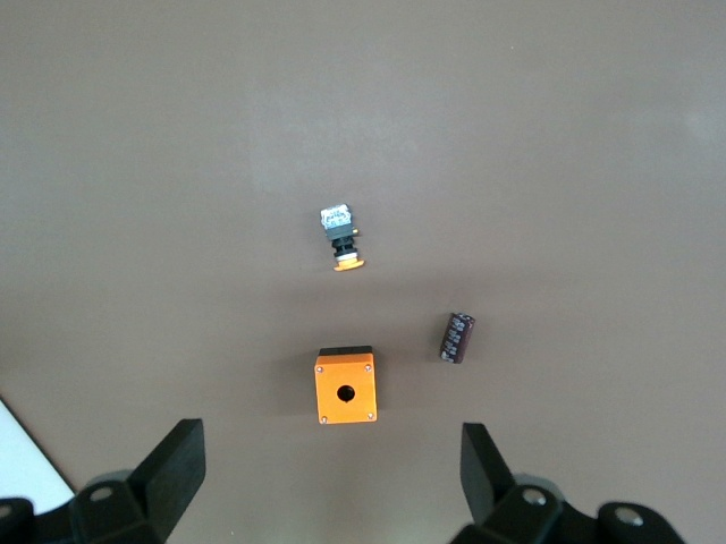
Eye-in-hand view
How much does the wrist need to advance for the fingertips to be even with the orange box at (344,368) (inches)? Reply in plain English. Approximately 14.2 inches.
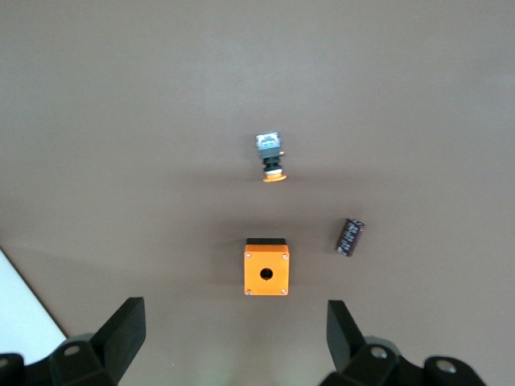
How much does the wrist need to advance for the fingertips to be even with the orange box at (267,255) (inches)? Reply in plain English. Approximately 13.2 inches.
